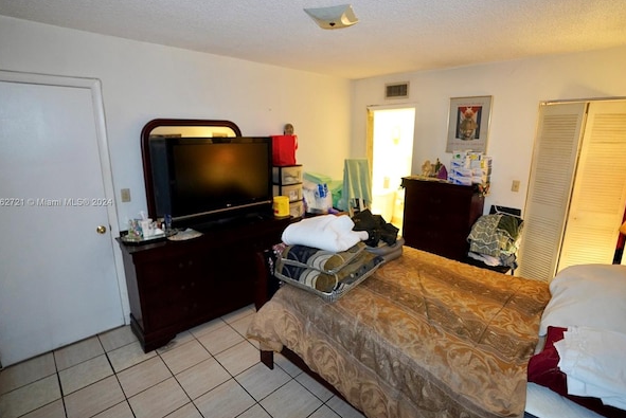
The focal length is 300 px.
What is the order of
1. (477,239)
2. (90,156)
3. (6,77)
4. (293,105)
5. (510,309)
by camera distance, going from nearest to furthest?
(510,309) < (6,77) < (90,156) < (477,239) < (293,105)

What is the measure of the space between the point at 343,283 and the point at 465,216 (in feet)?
6.04

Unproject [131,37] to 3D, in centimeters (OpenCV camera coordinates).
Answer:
(-133, -126, 220)

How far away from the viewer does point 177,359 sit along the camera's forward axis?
2249 millimetres

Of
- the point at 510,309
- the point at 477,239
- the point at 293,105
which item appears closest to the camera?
the point at 510,309

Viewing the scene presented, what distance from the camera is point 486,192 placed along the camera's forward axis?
304 cm

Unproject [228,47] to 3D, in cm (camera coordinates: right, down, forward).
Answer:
(-69, -132, 243)

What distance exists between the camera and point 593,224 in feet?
8.52

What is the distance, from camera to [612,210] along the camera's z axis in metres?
2.49

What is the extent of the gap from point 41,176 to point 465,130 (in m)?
3.68

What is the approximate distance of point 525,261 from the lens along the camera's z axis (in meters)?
3.05

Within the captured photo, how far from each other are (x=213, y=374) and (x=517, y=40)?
3.24m

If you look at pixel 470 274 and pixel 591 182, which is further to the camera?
pixel 591 182

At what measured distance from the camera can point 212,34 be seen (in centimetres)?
211

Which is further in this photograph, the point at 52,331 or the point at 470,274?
the point at 52,331

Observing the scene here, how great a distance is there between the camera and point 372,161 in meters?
4.12

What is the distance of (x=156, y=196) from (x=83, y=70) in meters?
1.00

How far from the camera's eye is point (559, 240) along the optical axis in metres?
2.76

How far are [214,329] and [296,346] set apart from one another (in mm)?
1143

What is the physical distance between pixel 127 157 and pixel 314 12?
1.77m

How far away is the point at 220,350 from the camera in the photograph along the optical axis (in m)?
2.33

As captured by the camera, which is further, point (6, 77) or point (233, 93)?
point (233, 93)

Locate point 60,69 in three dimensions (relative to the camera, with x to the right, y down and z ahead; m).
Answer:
(-1.69, -0.94, 2.03)
